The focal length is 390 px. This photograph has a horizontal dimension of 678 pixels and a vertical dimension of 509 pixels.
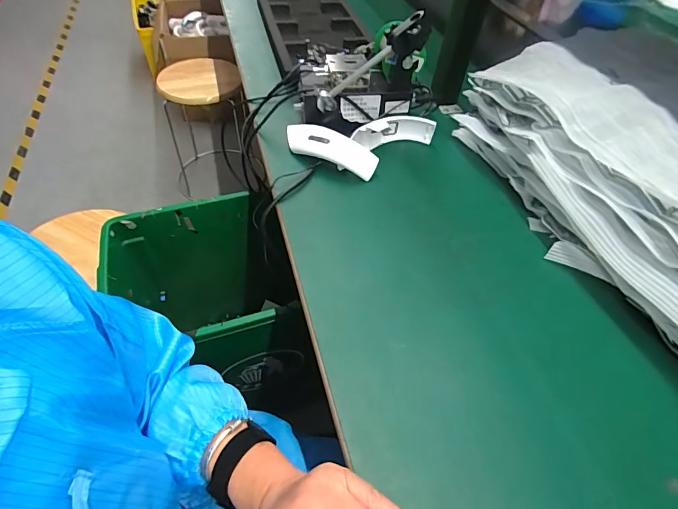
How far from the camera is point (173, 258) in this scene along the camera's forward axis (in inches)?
34.10

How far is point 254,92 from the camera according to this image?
2.421 ft

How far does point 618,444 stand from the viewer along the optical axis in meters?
0.381

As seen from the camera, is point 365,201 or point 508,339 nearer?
point 508,339

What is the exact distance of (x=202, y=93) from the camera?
1243mm

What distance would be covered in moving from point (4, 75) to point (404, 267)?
2121mm

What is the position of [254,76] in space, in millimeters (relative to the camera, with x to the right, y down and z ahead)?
(-169, -358, 789)

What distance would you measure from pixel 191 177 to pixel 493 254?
1624 millimetres

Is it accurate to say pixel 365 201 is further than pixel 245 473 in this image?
Yes

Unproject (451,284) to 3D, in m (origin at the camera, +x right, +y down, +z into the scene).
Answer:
(0.146, 0.039, 0.512)

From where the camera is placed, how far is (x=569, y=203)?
51.7 cm

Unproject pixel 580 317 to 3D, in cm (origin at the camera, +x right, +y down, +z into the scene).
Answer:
(29.0, 7.5, 47.1)

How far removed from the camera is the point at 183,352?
421 millimetres

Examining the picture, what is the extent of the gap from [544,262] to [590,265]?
0.055 m

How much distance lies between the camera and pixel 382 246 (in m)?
0.545

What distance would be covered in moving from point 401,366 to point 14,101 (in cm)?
209.4

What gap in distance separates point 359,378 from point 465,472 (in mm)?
131

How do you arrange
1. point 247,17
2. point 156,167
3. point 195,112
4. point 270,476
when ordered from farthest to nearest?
1. point 195,112
2. point 156,167
3. point 247,17
4. point 270,476

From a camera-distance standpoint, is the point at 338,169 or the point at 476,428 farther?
the point at 338,169

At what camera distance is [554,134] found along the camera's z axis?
527mm

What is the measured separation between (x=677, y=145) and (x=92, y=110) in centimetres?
203.2

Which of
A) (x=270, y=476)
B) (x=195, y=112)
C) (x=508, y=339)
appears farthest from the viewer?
(x=195, y=112)

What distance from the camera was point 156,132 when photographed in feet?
5.558
